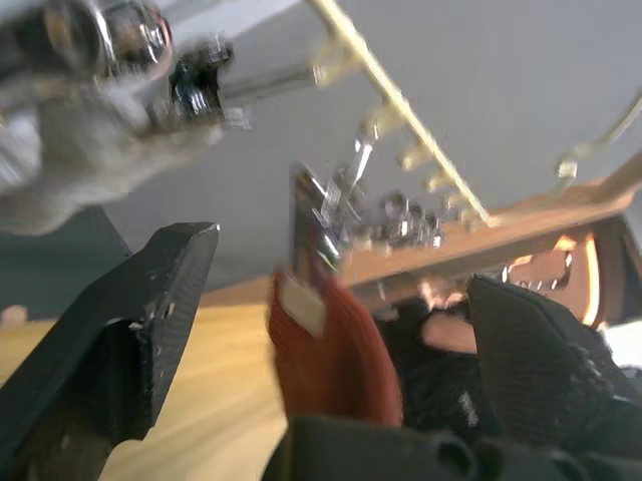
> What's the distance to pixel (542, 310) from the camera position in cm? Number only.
7.7
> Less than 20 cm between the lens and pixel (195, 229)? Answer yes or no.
yes
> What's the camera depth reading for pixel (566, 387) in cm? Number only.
6.5
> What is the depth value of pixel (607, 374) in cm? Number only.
6.2
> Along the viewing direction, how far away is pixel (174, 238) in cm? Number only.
7.9
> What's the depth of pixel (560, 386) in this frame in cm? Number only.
6.6
